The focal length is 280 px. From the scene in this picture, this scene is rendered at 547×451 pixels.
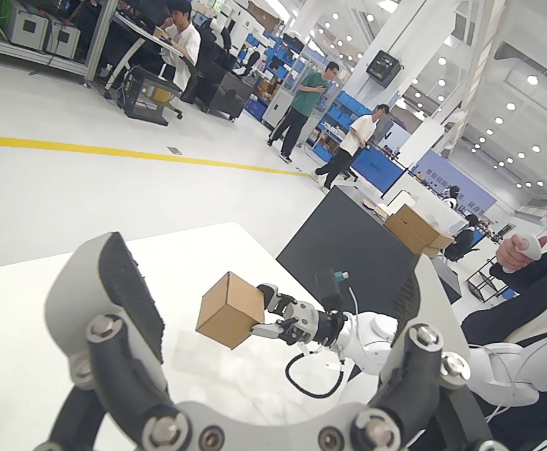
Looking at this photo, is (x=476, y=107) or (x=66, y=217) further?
(x=476, y=107)

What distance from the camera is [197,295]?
2.116ft

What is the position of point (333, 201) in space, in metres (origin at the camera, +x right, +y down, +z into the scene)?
(0.290, -0.113, 1.374)

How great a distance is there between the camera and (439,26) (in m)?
4.202

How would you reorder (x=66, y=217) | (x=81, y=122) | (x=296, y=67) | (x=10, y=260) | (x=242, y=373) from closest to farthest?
(x=242, y=373)
(x=10, y=260)
(x=66, y=217)
(x=81, y=122)
(x=296, y=67)

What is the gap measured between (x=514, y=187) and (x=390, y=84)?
3.992 meters

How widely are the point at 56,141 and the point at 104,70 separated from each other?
4.628 feet

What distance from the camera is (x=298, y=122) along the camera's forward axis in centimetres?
484.2

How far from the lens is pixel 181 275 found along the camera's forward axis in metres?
0.666

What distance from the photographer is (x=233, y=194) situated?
2.800m

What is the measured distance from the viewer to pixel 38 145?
68.16 inches

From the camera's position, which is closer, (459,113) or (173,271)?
(173,271)

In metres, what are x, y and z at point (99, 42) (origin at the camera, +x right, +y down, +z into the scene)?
(-1.619, -1.706, 2.607)

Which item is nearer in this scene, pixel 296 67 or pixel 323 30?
pixel 296 67

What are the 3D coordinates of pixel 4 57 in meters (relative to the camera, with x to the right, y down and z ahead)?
(-2.298, -1.443, 2.294)

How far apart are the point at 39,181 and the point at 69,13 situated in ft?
8.134

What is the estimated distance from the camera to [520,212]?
5840mm

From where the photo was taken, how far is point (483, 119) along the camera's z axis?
6.133 meters

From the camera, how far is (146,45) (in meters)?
2.797

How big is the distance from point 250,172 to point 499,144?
5.948 m

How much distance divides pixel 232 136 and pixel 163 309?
408.8cm

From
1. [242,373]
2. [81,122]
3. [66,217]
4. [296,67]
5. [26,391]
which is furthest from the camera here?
[296,67]

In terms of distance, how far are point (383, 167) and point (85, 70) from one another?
5266 millimetres
